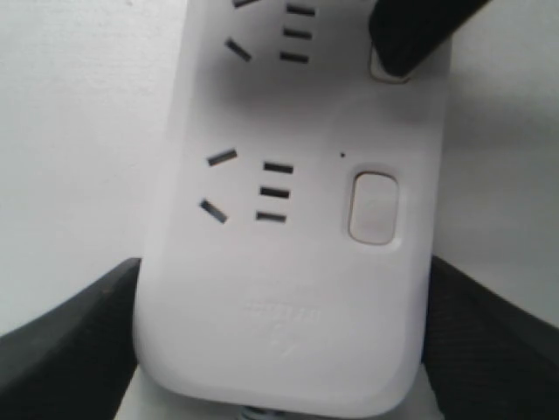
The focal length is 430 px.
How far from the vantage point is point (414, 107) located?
0.109 meters

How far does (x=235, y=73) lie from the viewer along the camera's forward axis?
4.18 inches

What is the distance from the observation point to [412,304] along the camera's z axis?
0.345ft

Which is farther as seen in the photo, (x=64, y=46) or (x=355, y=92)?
(x=64, y=46)

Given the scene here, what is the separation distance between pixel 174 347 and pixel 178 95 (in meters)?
0.059

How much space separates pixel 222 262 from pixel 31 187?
0.239ft

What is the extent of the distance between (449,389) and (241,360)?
0.155 ft

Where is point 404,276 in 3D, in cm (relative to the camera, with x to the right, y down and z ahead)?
(3.1, 2.1, 10.5)

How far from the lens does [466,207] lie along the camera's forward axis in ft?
0.461

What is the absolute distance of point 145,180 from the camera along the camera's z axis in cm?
13.5

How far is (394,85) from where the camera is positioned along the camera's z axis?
4.28 inches

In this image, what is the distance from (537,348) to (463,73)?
0.329 feet

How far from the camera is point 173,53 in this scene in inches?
5.53

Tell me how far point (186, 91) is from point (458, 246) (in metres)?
0.097

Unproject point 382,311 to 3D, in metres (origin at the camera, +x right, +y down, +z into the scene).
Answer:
(0.025, 0.029, 0.104)

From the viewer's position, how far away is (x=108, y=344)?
0.091 m

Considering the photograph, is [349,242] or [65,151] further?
[65,151]

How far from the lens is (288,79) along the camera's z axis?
106mm

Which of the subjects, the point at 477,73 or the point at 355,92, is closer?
the point at 355,92

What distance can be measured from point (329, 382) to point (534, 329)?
0.145 ft

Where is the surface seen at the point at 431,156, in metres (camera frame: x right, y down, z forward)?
(0.038, -0.009, 0.108)
